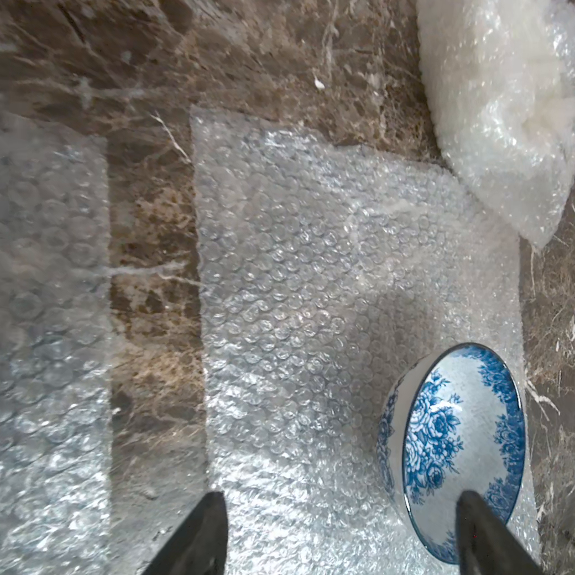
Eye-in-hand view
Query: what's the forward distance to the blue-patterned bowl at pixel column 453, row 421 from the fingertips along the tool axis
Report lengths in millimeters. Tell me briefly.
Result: Approx. 125 millimeters.
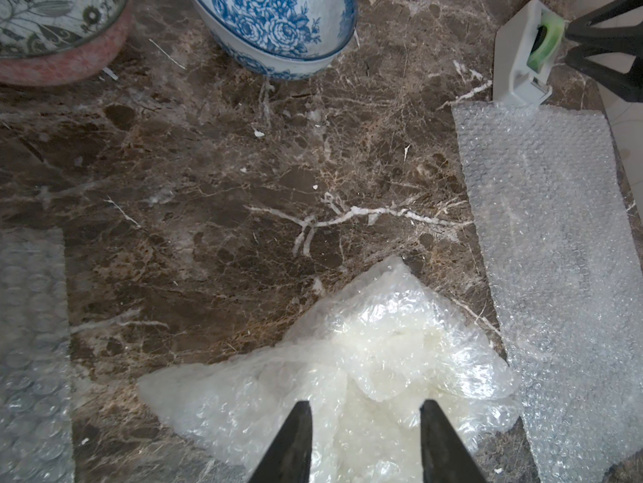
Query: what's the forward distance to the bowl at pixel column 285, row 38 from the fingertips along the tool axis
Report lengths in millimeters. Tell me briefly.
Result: Approx. 222 millimeters.
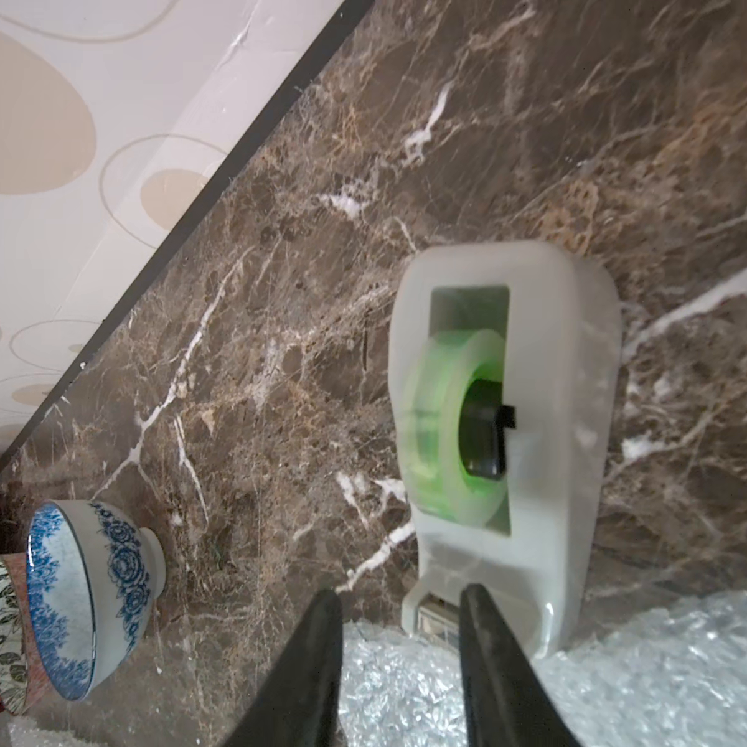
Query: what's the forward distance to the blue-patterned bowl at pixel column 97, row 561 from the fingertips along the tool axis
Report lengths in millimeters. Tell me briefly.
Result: Approx. 108 millimeters.
